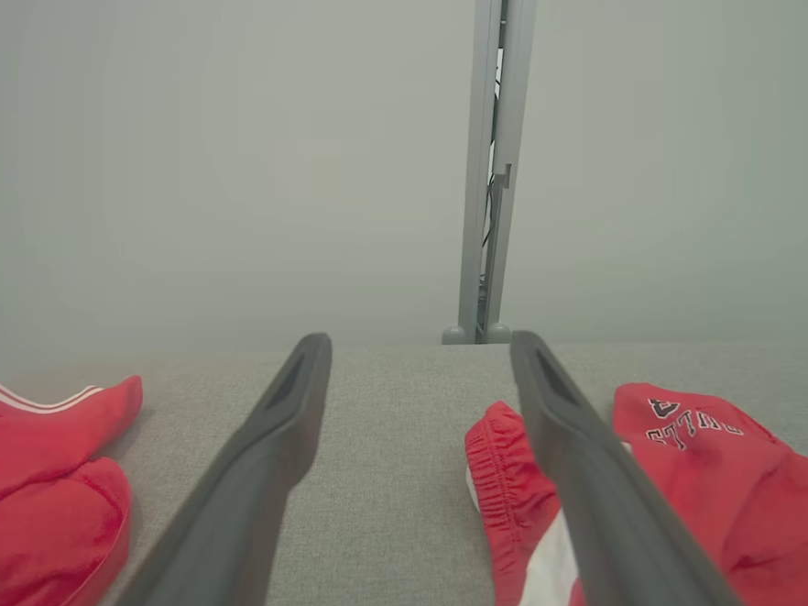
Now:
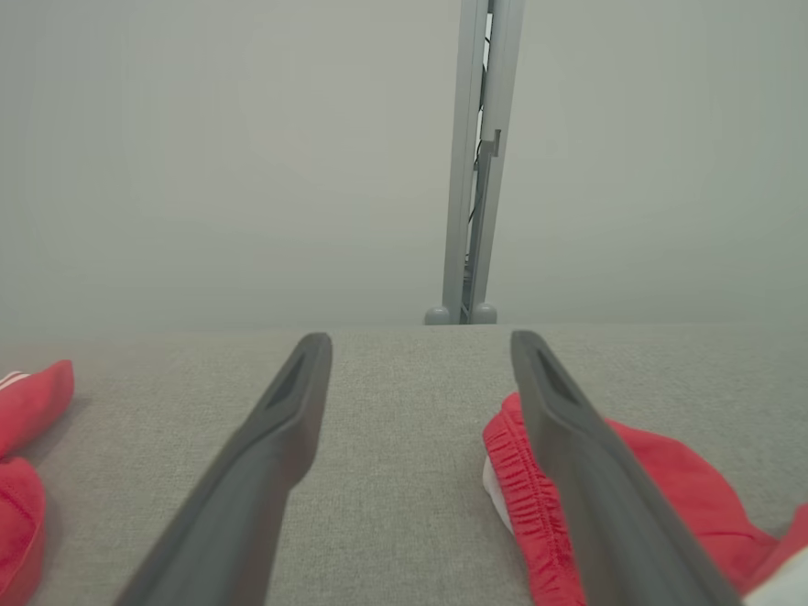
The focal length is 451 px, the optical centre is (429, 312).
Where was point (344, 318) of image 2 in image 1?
[367, 338]
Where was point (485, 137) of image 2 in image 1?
[497, 170]
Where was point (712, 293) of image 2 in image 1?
[718, 313]
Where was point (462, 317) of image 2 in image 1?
[477, 336]
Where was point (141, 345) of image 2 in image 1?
[193, 363]
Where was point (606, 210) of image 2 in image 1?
[612, 235]
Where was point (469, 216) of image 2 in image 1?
[483, 241]
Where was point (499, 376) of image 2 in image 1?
[508, 391]
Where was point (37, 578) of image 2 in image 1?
[125, 553]
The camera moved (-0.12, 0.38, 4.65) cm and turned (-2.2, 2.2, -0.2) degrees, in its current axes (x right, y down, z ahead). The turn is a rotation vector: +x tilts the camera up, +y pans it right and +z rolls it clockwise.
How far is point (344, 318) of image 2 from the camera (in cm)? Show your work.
In image 1: (367, 338)
Lens distortion: small
Corrected for the turn = (367, 338) rotated by (2.2, -2.2, 0.2) degrees = (349, 321)
Disparity in x = 349 - 344 = 5 px, too small to triangulate
Depth by eye ≈ 69.8 cm
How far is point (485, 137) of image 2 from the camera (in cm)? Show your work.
In image 1: (497, 170)
Lens distortion: small
Corrected for the turn = (497, 170) rotated by (2.2, -2.2, 0.2) degrees = (481, 152)
Disparity in y = 152 - 137 = 15 px
Pixels from centre = 152 - 312 = -160 px
Depth = (focal length · move down - pixels from centre · move ahead) / disparity = (451 · 0.38 - (-160) · 4.65) / 15 = (171.38 - (-744)) / 15 = 915.38 / 15 = 61.0 cm
